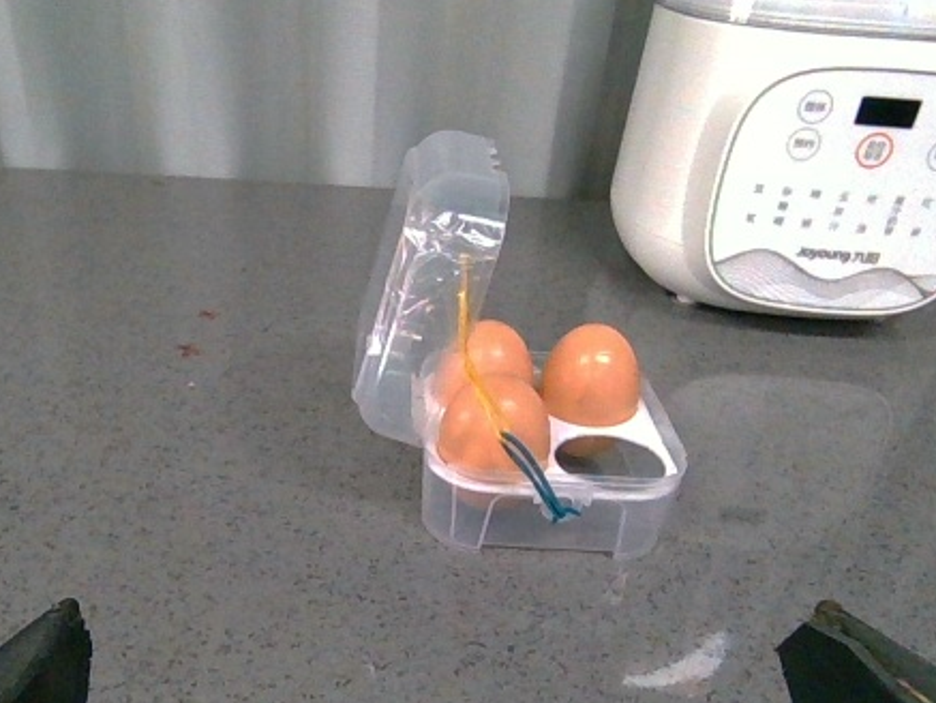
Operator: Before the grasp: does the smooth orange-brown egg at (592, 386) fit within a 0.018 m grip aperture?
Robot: no
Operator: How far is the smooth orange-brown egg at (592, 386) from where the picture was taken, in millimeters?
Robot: Looks like 348 mm.
